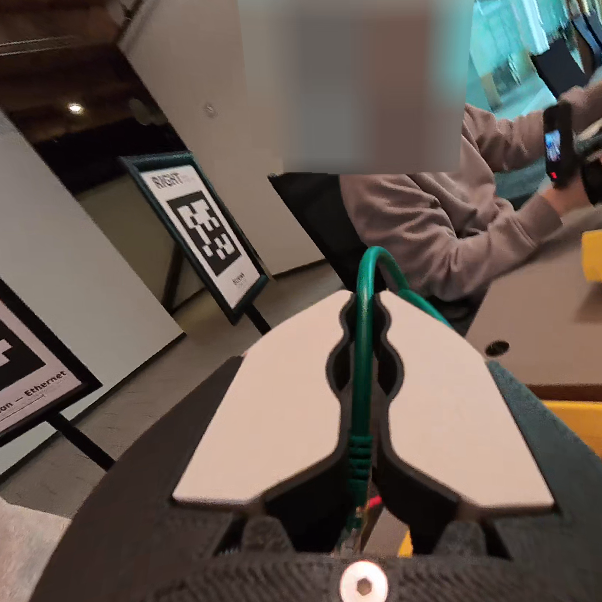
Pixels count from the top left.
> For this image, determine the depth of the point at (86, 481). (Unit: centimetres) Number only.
297.7
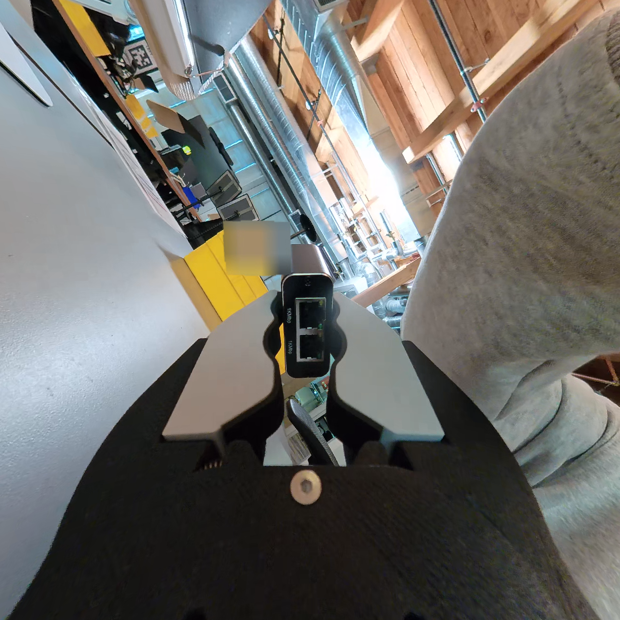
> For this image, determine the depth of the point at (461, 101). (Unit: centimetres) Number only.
215.4
